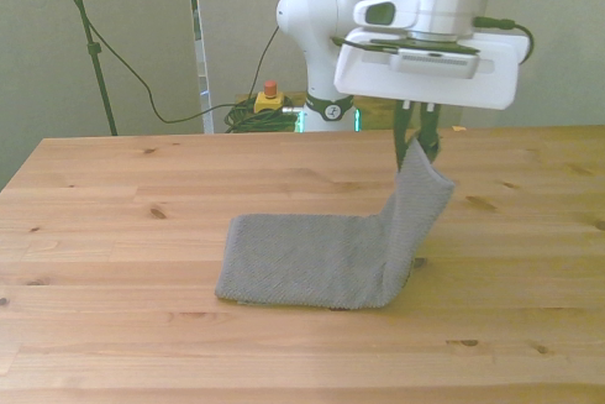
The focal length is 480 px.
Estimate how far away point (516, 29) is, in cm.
51.4
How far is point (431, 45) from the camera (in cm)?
51.4
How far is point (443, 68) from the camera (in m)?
0.533
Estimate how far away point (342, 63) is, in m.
0.551
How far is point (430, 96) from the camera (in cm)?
54.8
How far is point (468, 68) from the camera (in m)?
0.530
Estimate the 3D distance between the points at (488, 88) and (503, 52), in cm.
4.0
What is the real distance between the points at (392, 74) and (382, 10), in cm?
7.4
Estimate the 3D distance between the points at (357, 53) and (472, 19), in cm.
12.2
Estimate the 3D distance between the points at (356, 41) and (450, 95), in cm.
12.3
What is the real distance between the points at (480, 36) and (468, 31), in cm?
2.4
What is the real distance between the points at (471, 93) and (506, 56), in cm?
5.1
